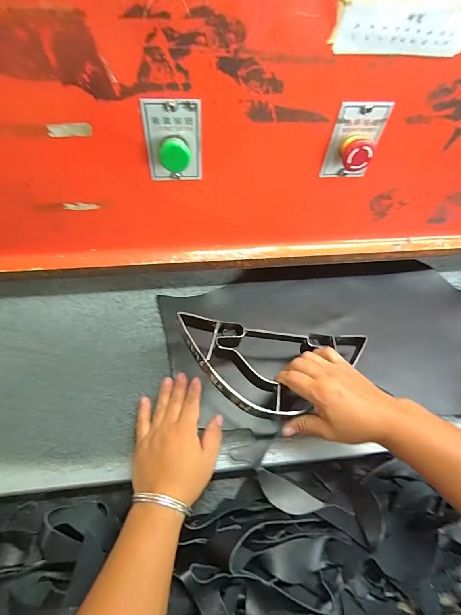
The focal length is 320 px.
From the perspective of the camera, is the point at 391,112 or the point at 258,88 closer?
the point at 258,88

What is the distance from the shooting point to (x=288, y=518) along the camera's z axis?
1.221 ft

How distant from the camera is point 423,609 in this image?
335mm

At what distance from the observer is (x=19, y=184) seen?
1.213 ft

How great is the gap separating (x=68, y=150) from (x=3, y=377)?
0.31 m

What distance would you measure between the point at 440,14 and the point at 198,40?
21.7 centimetres

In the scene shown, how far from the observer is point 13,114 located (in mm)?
312

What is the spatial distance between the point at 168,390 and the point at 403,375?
13.78 inches

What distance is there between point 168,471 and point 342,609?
22.7cm

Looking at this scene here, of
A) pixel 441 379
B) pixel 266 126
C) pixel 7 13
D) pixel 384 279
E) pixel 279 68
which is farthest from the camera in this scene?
pixel 384 279

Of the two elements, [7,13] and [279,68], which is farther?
[279,68]

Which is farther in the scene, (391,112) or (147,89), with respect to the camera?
(391,112)

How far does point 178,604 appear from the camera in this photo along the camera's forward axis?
30.4 centimetres

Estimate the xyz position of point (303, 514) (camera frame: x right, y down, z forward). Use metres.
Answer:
(0.086, 0.243, 0.374)

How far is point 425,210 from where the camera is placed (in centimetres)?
49.3

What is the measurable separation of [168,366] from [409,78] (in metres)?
0.44

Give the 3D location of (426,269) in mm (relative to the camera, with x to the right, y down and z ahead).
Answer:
(369, -72, 599)

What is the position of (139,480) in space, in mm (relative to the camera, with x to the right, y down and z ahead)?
(-100, 191, 351)

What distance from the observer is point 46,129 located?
1.071ft

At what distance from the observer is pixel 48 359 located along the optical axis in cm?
45.0

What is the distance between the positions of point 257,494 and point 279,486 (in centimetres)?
3.0

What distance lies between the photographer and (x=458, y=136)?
39.1 cm

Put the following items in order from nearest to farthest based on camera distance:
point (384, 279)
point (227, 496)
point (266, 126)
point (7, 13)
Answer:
point (7, 13)
point (266, 126)
point (227, 496)
point (384, 279)
